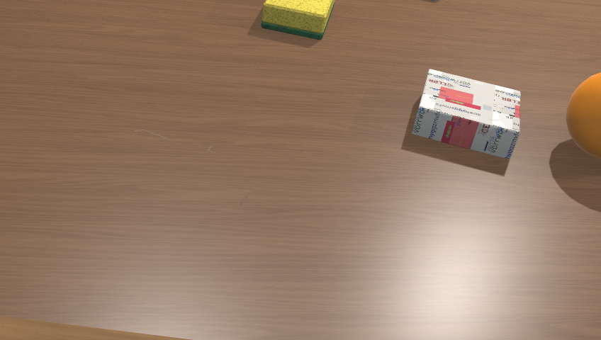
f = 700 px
Less than 1m from the camera: is that where the box seen at 469,114 is? Return a boolean.
Answer: True
Less than 0.3m from the camera: is that where the spot at 463,104 is? Return a boolean.
Answer: False
Less than 0.15m from the camera: is that where the spot at 30,291 is? Return a boolean.
Answer: False
Less than 0.4m from the camera: is that where the spot at 82,7 is? Return a boolean.
Answer: False
Less than 1m from the camera: is that where the spot at 141,131 is? Return a boolean.
Answer: True
Less than 0.5m from the camera: is that where the spot at 87,329 is? Return a boolean.
Answer: True
is the camera less than 1m away from the spot at 456,80
Return a boolean.
Answer: True
How far is the spot at 536,100 from where the picture was taken? Answer in meters. Reply in plain English.
Answer: Around 0.648m.
